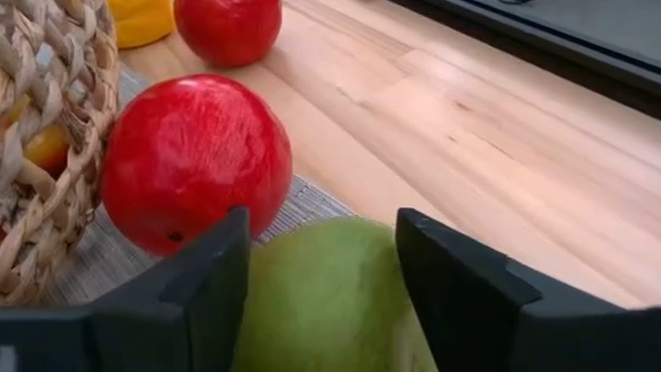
Operator: Which side of the red apple @ (x=195, y=162) would you tap to send it toward the middle of the picture, left or right?
Robot: left
Operator: If a finger tracing straight across the picture must touch the red apple @ (x=195, y=162) before the green pear @ (x=324, y=292), does it start from the left or right?
Robot: left
